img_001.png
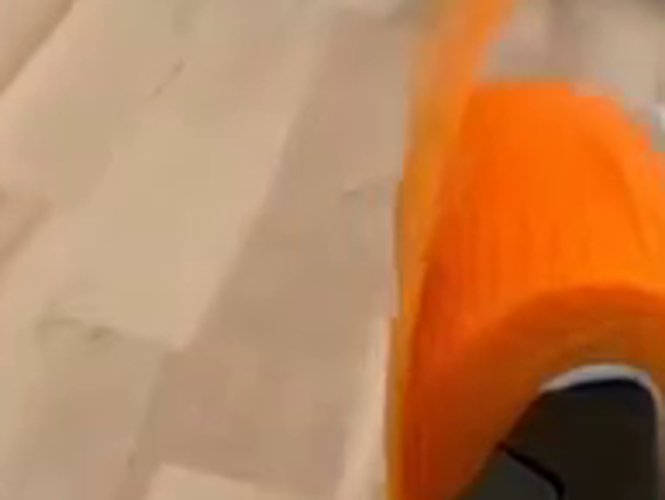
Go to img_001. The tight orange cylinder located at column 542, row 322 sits 3.4 inches from the camera.
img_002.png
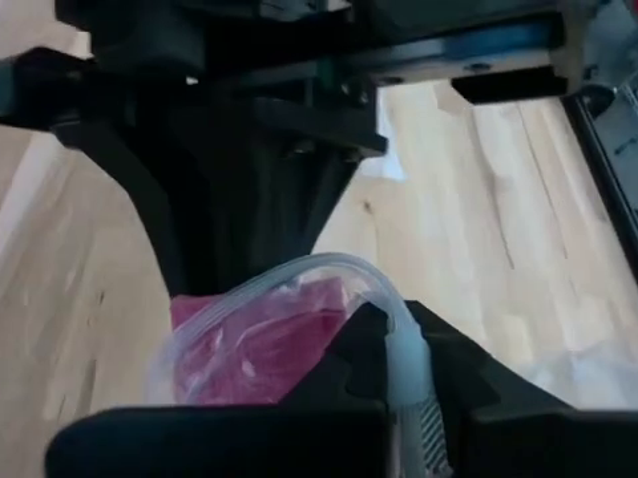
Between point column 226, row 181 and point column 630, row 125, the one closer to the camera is point column 226, row 181.
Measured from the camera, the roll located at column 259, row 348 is 4.2 inches away.
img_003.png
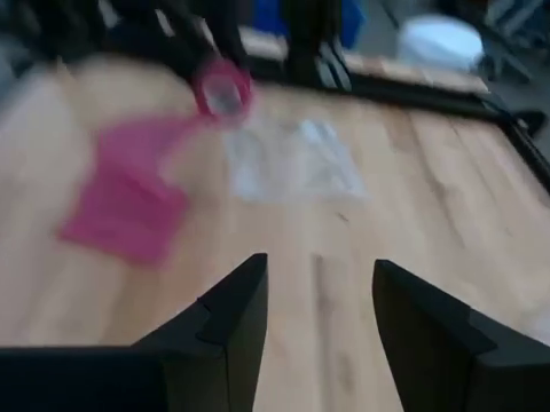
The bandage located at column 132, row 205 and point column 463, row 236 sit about 14.3 inches from each other.
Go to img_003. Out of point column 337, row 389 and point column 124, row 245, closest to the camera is point column 337, row 389.
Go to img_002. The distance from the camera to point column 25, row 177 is 9.5 inches.
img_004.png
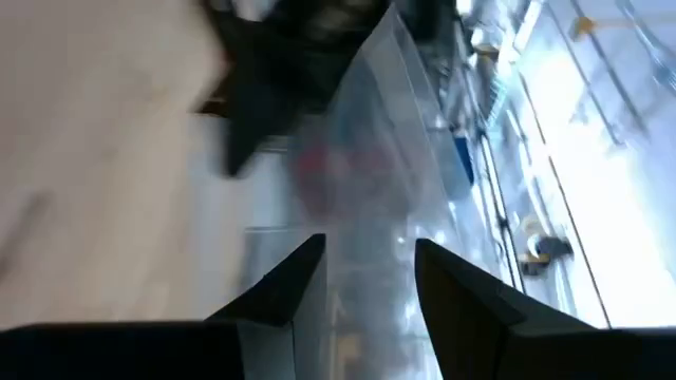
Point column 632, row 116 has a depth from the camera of 66.6 inches.
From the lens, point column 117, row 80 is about 11.6 inches away.
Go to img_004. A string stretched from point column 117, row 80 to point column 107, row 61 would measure 0.7 inches.
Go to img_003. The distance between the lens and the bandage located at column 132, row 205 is 14.5 inches.
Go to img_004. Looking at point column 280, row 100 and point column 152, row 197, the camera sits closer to point column 280, row 100.
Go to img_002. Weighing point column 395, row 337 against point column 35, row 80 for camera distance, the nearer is point column 395, row 337.
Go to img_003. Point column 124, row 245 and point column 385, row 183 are 12.2 inches apart.
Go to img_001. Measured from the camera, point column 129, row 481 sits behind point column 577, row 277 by 8.1 inches.
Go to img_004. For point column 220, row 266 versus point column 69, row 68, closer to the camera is point column 69, row 68.
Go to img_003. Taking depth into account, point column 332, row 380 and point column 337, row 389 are 0.3 inches apart.
